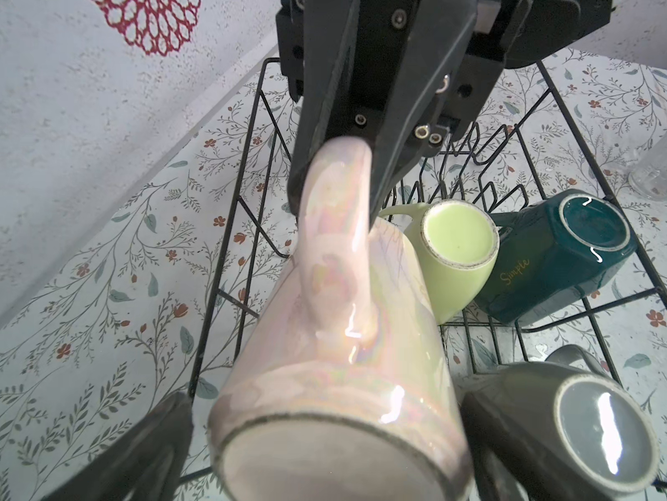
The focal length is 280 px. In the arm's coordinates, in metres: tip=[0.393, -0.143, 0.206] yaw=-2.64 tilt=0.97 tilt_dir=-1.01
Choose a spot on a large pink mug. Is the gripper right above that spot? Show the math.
Large pink mug: at (335, 421)
Spot straight below the gripper: (327, 410)
Error right in the image: about 0.004 m
Error up in the image: about -0.003 m
Image right, in the arm's axes = (cos(yaw), sin(yaw)) = (cos(-2.64), sin(-2.64)) = (-0.877, -0.481)
Image up, in the arm's axes = (-sin(yaw), cos(yaw)) = (0.481, -0.877)
Move = error right * image right + error up * image up = 0.004 * (-0.877, -0.481) + (-0.003) * (0.481, -0.877) = (-0.005, 0.001) m
New position = tip + move = (0.393, -0.143) + (-0.005, 0.001) = (0.388, -0.142) m
Distance to move = sqrt((-0.005)^2 + 0.001^2) = 0.005 m
Lined up (within 0.02 m)? 0.005 < 0.02, so yes
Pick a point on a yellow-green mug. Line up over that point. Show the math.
Yellow-green mug: at (452, 234)
Spot straight below the gripper: (327, 410)
Error right in the image: about 0.089 m
Error up in the image: about 0.108 m
Image right, in the arm's axes = (cos(yaw), sin(yaw)) = (cos(-2.64), sin(-2.64)) = (-0.877, -0.481)
Image up, in the arm's axes = (-sin(yaw), cos(yaw)) = (0.481, -0.877)
Move = error right * image right + error up * image up = 0.089 * (-0.877, -0.481) + 0.108 * (0.481, -0.877) = (-0.026, -0.138) m
New position = tip + move = (0.393, -0.143) + (-0.026, -0.138) = (0.367, -0.281) m
Distance to move = sqrt((-0.026)^2 + (-0.138)^2) = 0.140 m
Lined up to begin with (within 0.02 m)? 0.140 >= 0.02, so no
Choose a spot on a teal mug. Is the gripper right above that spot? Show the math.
Teal mug: at (569, 242)
Spot straight below the gripper: (327, 410)
Error right in the image: about 0.165 m
Error up in the image: about 0.094 m
Image right, in the arm's axes = (cos(yaw), sin(yaw)) = (cos(-2.64), sin(-2.64)) = (-0.877, -0.481)
Image up, in the arm's axes = (-sin(yaw), cos(yaw)) = (0.481, -0.877)
Move = error right * image right + error up * image up = 0.165 * (-0.877, -0.481) + 0.094 * (0.481, -0.877) = (-0.099, -0.162) m
New position = tip + move = (0.393, -0.143) + (-0.099, -0.162) = (0.294, -0.305) m
Distance to move = sqrt((-0.099)^2 + (-0.162)^2) = 0.190 m
Lined up (within 0.02 m)? 0.190 >= 0.02, so no
